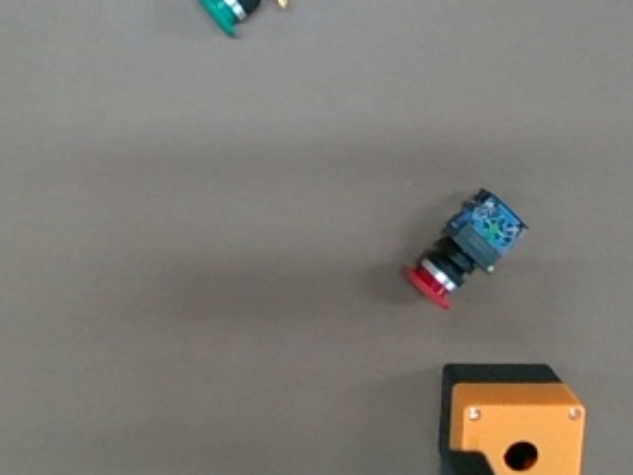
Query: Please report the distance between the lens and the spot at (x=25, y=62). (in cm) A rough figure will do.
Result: roughly 53 cm
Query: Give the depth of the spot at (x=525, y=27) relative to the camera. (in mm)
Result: roughly 544 mm
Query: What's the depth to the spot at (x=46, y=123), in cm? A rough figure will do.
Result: roughly 54 cm
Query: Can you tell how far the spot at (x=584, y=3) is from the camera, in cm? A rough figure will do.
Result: roughly 54 cm
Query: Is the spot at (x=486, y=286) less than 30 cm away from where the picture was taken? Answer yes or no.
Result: no
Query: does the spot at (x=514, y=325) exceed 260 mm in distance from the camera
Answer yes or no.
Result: yes
